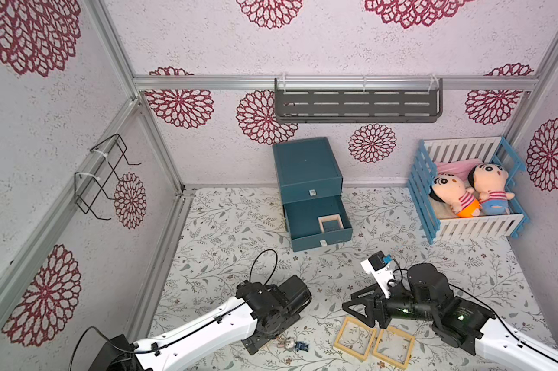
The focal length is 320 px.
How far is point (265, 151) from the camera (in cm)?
116.3
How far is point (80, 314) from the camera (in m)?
0.768
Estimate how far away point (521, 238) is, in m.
1.062
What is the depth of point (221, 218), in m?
1.150
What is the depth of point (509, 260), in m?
1.032
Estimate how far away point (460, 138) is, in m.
1.128
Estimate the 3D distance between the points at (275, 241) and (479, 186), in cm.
69.7
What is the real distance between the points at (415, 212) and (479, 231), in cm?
21.7
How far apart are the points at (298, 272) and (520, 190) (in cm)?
78.6
